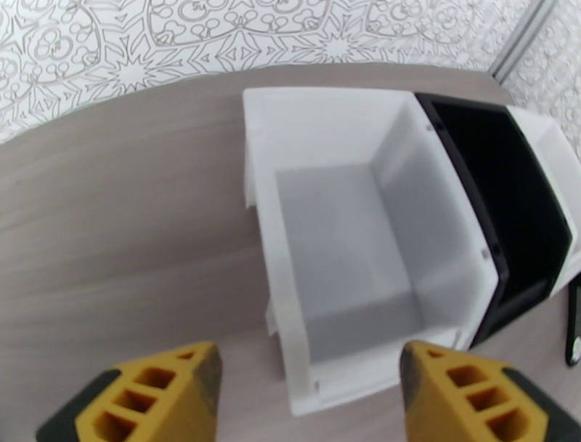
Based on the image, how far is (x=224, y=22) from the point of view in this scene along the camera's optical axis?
0.255 meters

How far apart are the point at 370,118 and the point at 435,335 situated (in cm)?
15.0

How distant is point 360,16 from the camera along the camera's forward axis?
298 millimetres

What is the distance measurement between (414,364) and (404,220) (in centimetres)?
14.7

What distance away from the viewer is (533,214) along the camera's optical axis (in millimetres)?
208

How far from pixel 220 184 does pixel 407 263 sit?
0.152 metres

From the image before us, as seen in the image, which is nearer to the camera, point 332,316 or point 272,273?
point 272,273

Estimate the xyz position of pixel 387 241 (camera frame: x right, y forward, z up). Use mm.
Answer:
(63, 224, -23)

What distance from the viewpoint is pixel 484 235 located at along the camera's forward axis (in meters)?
0.151

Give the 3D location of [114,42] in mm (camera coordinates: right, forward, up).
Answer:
(-189, 216, 167)

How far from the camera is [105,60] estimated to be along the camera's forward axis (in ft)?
0.749

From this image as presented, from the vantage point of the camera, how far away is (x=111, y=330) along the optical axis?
0.158m

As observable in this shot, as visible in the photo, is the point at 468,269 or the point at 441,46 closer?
the point at 468,269

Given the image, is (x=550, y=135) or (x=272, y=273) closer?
(x=272, y=273)

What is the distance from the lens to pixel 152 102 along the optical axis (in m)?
0.251

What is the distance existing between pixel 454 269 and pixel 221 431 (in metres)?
0.178

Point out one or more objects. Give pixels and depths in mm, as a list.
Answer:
- white bin [341, 240]: 216 mm
- black bin [508, 196]: 235 mm

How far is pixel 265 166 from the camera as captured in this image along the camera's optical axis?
146 mm
